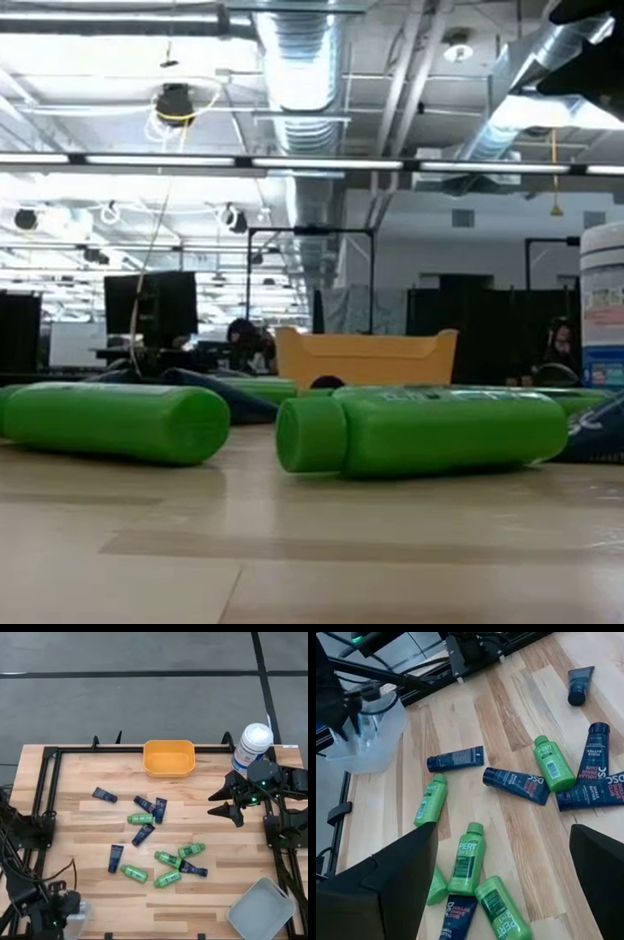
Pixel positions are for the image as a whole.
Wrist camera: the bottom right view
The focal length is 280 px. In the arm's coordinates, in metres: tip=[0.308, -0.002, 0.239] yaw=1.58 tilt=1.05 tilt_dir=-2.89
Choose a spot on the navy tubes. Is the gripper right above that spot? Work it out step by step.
Navy tubes: pixel (599, 792)
Going straight down, the gripper lands at: (581, 935)
Offset right in the picture: about 0.057 m
Offset up in the picture: about 0.157 m
Picture right, in the arm's axes = (cos(yaw), sin(yaw)) = (cos(1.58), sin(1.58)) = (-0.009, 1.000)
Picture up, in the arm's axes = (-sin(yaw), cos(yaw)) = (-1.000, -0.009)
Move = offset right * picture right + offset up * picture up = 0.057 * (-0.009, 1.000) + 0.157 * (-1.000, -0.009) = (-0.158, 0.056) m
Target = tip + move = (0.308, -0.002) + (-0.158, 0.056) = (0.150, 0.054) m
Length of the move = sqrt((-0.158)^2 + 0.056^2) = 0.168 m
Lined up (within 0.02 m)? 0.168 >= 0.02, so no
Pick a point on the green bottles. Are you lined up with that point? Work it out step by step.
Green bottles: pixel (466, 856)
Going straight down, the gripper lands at: (581, 935)
Offset right in the picture: about -0.125 m
Offset up in the picture: about 0.099 m
Picture right, in the arm's axes = (cos(yaw), sin(yaw)) = (cos(1.58), sin(1.58)) = (-0.009, 1.000)
Picture up, in the arm's axes = (-sin(yaw), cos(yaw)) = (-1.000, -0.009)
Move = offset right * picture right + offset up * picture up = -0.125 * (-0.009, 1.000) + 0.099 * (-1.000, -0.009) = (-0.098, -0.126) m
Target = tip + move = (0.308, -0.002) + (-0.098, -0.126) = (0.210, -0.128) m
Length of the move = sqrt((-0.098)^2 + (-0.126)^2) = 0.160 m
Lined up (within 0.02 m)? 0.160 >= 0.02, so no
